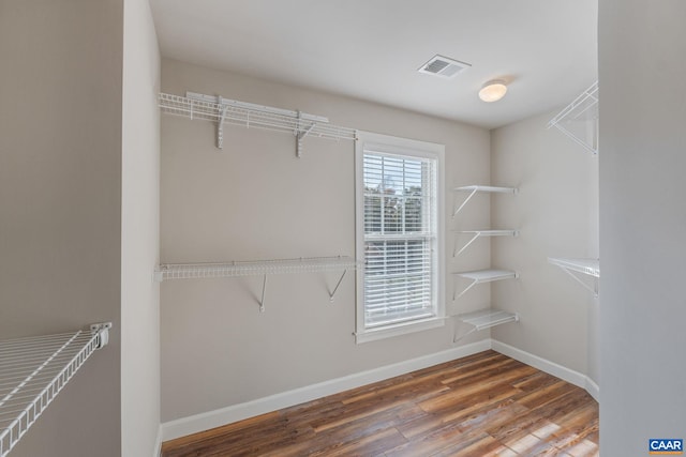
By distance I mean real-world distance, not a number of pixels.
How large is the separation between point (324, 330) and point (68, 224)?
181 cm

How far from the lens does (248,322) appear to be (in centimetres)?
207

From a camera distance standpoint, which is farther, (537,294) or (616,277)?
(537,294)

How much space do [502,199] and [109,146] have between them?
3.30m

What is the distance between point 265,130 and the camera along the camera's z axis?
6.93 ft

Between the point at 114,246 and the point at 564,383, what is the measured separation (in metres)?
3.35

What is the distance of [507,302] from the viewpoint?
3121 mm

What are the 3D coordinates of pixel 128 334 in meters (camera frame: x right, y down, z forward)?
(-0.75, 0.37, 1.03)

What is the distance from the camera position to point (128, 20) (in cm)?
100

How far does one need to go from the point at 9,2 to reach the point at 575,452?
3.23 metres

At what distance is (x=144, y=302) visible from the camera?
1.31 m

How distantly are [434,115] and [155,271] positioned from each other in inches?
104

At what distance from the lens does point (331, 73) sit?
6.76 ft

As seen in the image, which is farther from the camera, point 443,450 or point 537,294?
point 537,294

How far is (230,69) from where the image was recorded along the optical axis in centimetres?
198

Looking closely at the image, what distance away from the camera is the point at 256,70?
2002mm

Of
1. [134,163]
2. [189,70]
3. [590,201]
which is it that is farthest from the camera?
[590,201]

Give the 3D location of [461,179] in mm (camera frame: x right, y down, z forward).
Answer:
(1231, -513, 3059)

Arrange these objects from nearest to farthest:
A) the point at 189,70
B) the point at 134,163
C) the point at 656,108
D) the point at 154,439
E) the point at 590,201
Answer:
the point at 656,108
the point at 134,163
the point at 154,439
the point at 189,70
the point at 590,201

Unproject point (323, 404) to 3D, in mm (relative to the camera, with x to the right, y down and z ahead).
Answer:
(-151, 1337, 2238)

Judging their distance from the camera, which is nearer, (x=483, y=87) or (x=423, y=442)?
(x=423, y=442)

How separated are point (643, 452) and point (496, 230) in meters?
2.54

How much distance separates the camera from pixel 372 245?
8.60ft
